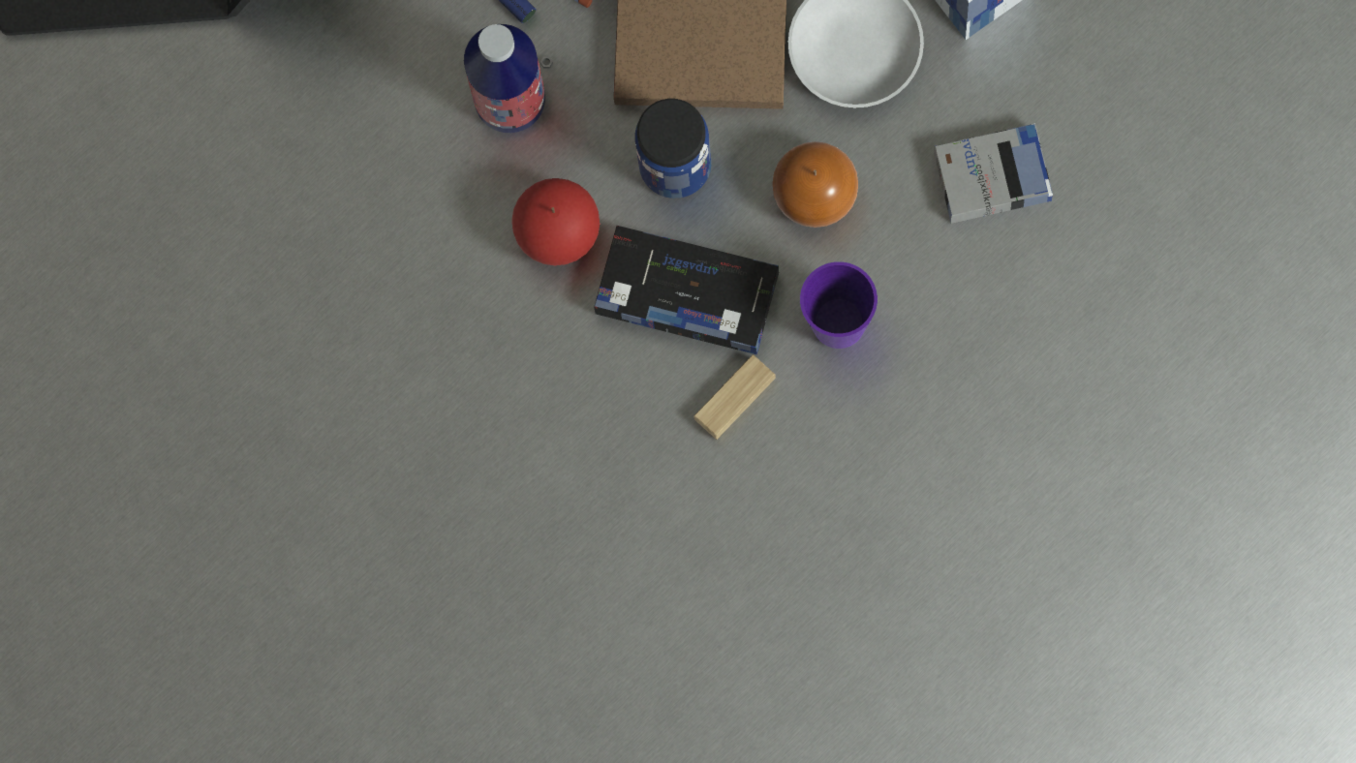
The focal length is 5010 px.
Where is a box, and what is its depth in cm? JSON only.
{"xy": [686, 289], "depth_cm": 441.1}
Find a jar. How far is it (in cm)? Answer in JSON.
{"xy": [673, 148], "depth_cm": 435.0}
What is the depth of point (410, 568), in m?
4.393
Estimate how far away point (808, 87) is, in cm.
444.9
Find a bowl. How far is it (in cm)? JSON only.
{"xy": [855, 48], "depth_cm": 447.9}
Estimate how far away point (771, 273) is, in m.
4.412
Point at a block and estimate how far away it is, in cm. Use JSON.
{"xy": [734, 397], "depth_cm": 439.9}
